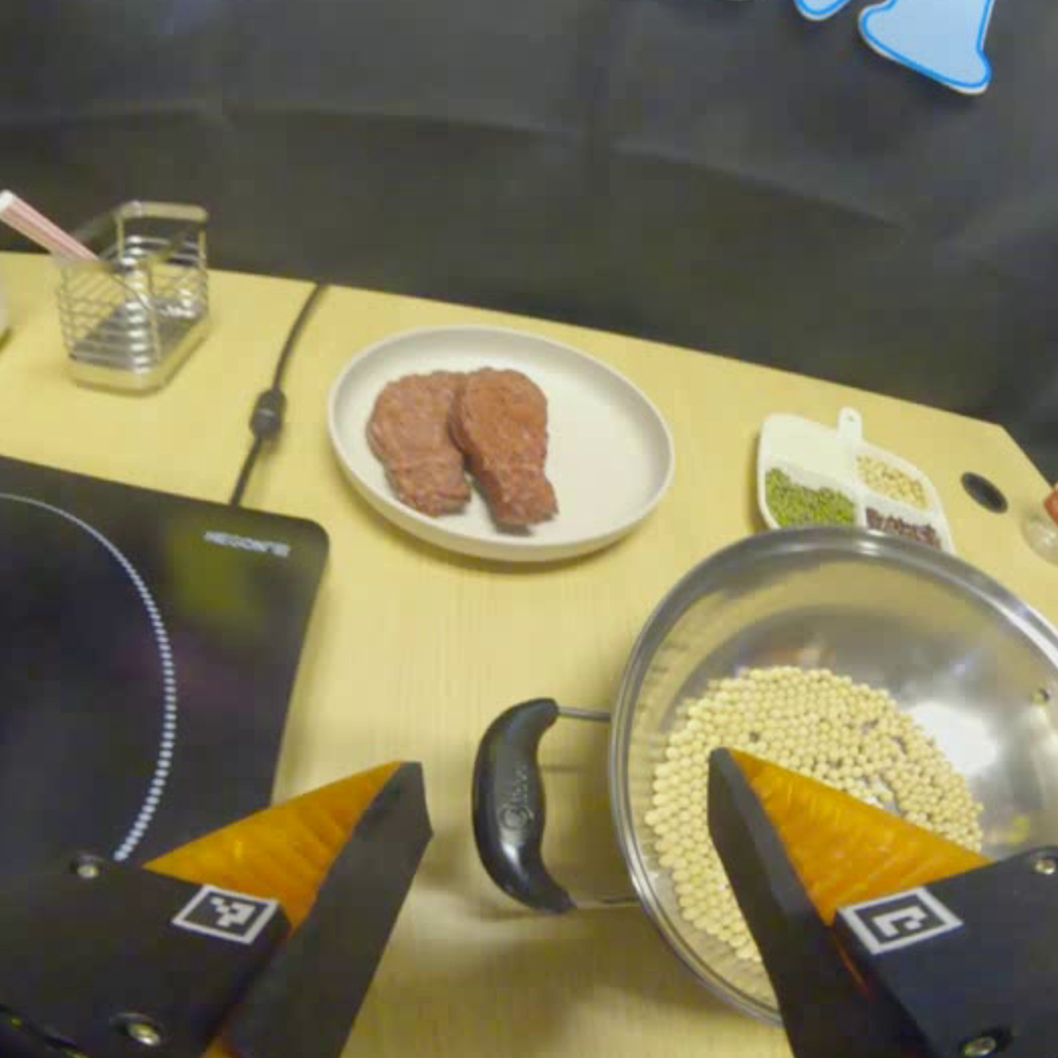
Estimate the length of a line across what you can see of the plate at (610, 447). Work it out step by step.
Real size ≈ 21.3 cm
Edge pixels: (332, 444), (673, 444)
Size in the image = 673 - 332 = 341 px
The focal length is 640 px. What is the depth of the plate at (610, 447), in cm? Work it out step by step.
Distance = focal length * real size / size in the image = 640 * 21.3 / 341 = 40.0 cm
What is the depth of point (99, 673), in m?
0.165
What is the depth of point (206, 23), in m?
0.357
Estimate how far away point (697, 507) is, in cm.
42.1
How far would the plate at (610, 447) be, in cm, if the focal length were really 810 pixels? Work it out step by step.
Distance = focal length * real size / size in the image = 810 * 21.3 / 341 = 50.6 cm
